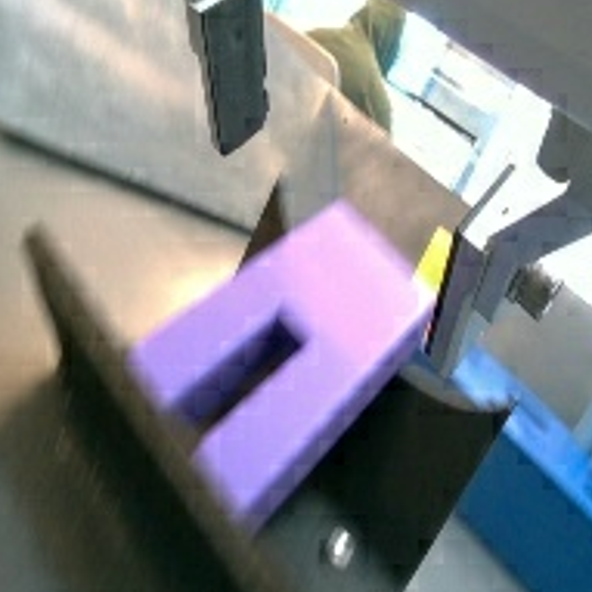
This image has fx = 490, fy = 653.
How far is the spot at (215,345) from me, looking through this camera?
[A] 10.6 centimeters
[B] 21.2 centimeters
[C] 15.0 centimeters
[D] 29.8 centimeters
C
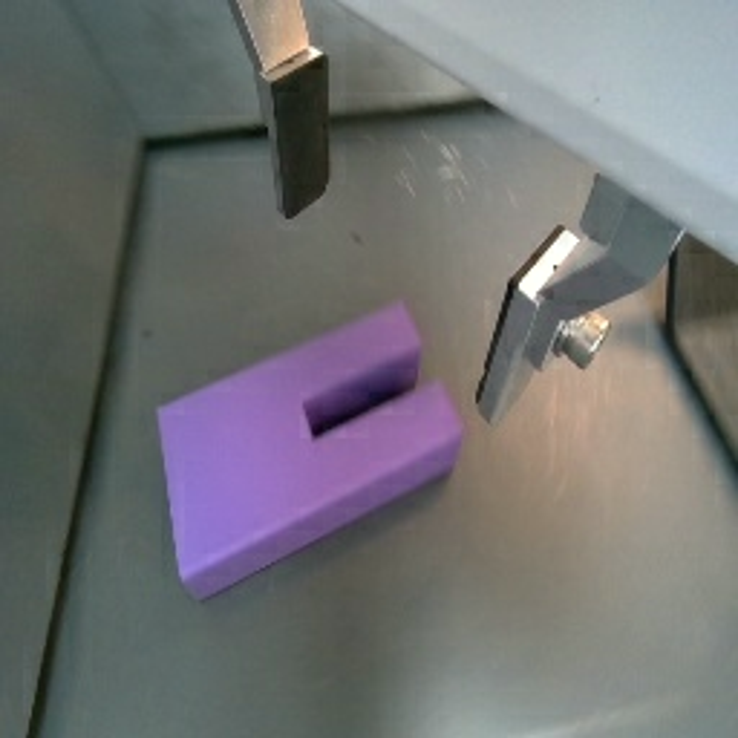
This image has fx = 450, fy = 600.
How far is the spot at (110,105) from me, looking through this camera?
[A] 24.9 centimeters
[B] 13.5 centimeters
A
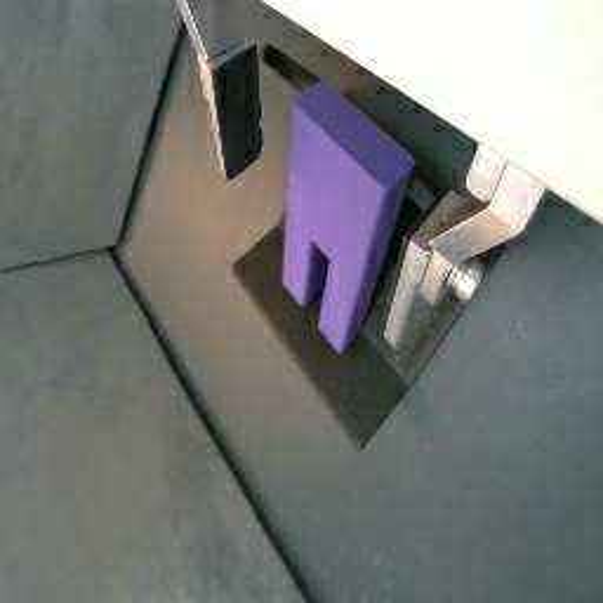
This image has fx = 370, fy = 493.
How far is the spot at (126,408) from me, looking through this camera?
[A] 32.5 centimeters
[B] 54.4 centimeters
A
